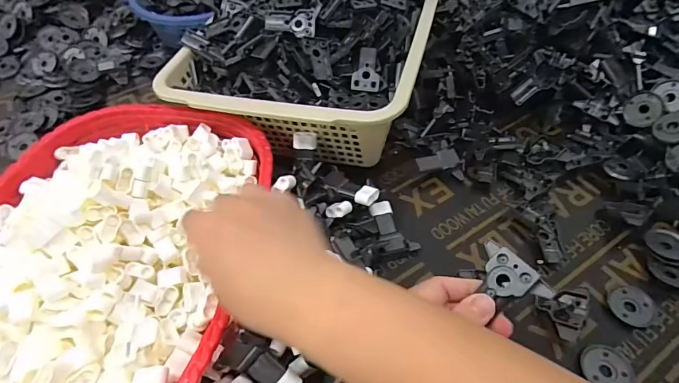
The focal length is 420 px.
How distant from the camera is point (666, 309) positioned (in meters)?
0.42

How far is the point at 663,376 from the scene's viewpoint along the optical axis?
0.38m

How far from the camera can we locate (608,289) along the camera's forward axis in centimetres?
42.9

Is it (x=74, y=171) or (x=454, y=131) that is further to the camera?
(x=454, y=131)

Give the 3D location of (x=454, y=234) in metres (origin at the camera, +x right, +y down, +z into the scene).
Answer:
(0.130, 0.049, 0.477)

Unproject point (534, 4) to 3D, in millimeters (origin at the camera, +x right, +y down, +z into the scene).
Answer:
(256, -245, 554)

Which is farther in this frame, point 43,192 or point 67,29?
point 67,29

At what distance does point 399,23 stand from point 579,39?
0.24 metres

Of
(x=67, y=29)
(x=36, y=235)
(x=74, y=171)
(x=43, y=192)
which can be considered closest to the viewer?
(x=36, y=235)

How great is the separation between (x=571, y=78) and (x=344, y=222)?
0.34 m

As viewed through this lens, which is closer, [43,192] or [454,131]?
[43,192]

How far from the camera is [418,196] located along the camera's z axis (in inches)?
20.37

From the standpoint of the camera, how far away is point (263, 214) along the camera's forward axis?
0.28 m

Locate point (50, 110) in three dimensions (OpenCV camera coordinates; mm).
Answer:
(-415, -115, 604)

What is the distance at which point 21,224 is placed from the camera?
354 millimetres

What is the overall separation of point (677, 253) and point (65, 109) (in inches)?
31.05

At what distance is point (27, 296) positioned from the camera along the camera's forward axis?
33.5cm

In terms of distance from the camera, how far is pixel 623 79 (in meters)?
0.54

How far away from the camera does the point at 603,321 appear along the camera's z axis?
15.99 inches

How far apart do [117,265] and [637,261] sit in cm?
51.8

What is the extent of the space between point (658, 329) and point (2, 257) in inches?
23.47

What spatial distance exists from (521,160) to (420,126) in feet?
0.44

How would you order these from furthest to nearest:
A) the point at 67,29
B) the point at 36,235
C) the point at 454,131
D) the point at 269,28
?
1. the point at 67,29
2. the point at 454,131
3. the point at 269,28
4. the point at 36,235
